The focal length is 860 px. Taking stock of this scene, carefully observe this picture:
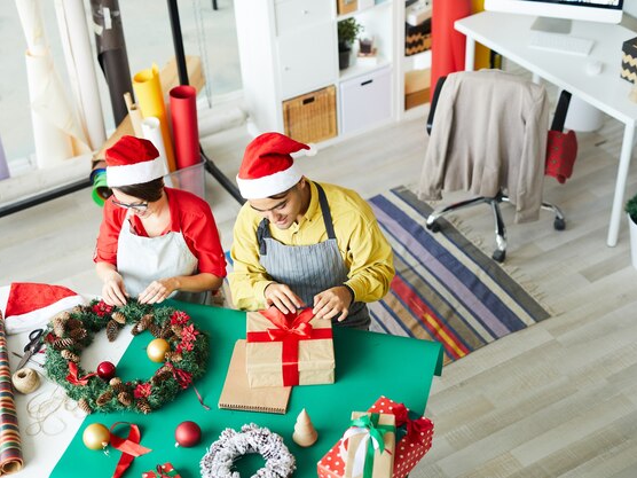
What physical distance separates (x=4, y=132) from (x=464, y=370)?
2.78 meters

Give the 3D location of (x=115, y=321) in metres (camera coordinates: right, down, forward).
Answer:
(-0.60, 0.24, 2.53)

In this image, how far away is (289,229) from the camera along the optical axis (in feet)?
8.40

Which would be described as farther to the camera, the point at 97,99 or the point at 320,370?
the point at 97,99

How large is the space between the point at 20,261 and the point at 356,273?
226 centimetres

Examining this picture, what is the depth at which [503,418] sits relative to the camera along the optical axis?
3.28 metres

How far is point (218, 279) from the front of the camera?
9.20ft

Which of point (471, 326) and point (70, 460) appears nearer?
point (70, 460)

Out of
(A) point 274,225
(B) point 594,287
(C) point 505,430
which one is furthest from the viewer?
(B) point 594,287

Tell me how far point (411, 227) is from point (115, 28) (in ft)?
5.64

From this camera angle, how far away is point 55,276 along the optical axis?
4.08m

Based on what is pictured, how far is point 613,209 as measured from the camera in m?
3.92

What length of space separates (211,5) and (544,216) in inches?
82.0

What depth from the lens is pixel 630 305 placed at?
147 inches

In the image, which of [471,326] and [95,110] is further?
[95,110]

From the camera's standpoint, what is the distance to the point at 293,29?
173 inches

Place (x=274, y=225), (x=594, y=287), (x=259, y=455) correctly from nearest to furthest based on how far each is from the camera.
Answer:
(x=259, y=455) < (x=274, y=225) < (x=594, y=287)

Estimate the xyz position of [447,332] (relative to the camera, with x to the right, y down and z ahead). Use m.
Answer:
(0.55, 0.40, 3.66)

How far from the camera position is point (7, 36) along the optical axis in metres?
4.39

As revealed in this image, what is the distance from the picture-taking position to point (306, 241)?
2.58 metres

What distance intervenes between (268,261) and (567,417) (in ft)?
4.59

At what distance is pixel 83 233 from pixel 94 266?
1.02ft

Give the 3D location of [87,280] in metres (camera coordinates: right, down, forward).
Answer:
(-1.09, 0.19, 4.04)
